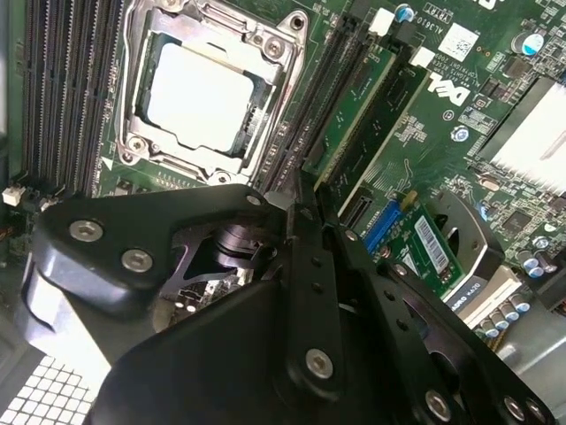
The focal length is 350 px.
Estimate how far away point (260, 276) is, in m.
0.115
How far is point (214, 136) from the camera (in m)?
0.171
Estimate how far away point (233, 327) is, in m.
0.073
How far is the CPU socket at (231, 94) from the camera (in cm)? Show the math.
Actual span ~ 7.5 cm
Edge pixels: (128, 83), (287, 100)
Span in pixels = sqrt((287 - 128)**2 + (100 - 83)**2) = 160 px
Depth = focal length * actual span / span in pixels = 350 * 7.5 / 160 = 16.4 cm
